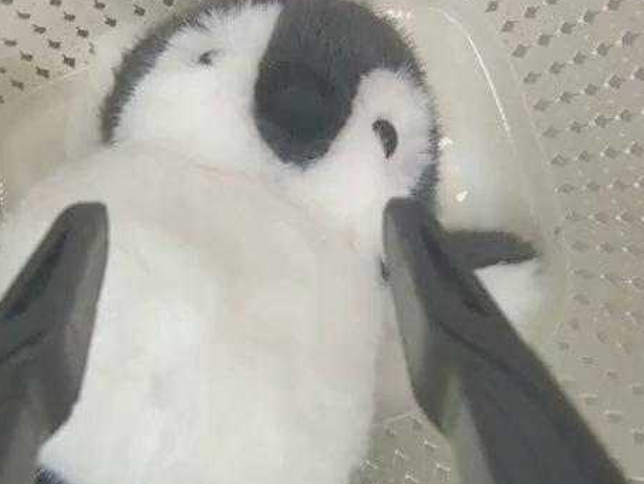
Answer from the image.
Find the real distance, not the image one, between the spot at pixel <542, 40> and the spot at pixel <74, 20>. Use centimetres. Answer in JSON. -> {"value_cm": 18.5}
For the log: distance between the spot at pixel <593, 162> and the spot at pixel <447, 117> in centimetres? Answer in JSON. -> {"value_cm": 7.1}
What is the depth value of the spot at pixel <74, 20> in centimetres? Answer in JSON. -> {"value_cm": 26.0}
please estimate depth for the spot at pixel <243, 46>
Use centimetres. Answer in JSON. -> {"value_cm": 23.1}
What distance is the spot at pixel <447, 117> from the camera at in centimetres? Answer in JSON. -> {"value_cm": 32.2}
For this photo, is the spot at pixel <593, 162> or the spot at pixel <233, 281> closer to the camera? Answer in JSON. -> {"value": "spot at pixel <233, 281>"}
